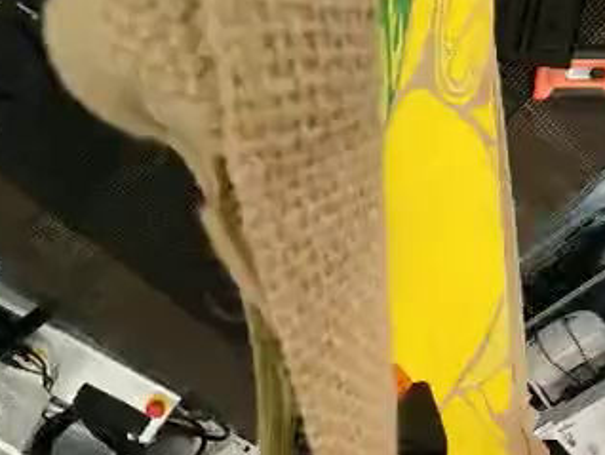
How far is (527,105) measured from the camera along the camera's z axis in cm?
42.0

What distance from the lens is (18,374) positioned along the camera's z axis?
2.119ft

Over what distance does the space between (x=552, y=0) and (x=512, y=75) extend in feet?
0.205

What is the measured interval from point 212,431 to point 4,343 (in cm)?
37.5

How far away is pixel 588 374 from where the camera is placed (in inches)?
26.99

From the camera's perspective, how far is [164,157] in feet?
1.605

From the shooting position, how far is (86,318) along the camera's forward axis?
562 mm

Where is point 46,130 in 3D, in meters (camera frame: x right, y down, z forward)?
(-0.245, -0.090, 0.496)

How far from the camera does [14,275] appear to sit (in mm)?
555

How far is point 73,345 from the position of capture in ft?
2.426

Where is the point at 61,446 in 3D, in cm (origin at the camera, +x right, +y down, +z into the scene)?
(-43.9, 40.1, 85.2)

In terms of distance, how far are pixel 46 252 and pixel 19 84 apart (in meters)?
0.170

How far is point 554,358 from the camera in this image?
70.1 centimetres

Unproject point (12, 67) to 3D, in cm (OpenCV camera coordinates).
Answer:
(-26.1, -14.2, 47.6)

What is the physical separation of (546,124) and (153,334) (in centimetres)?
48.5

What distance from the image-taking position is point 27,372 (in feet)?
2.380
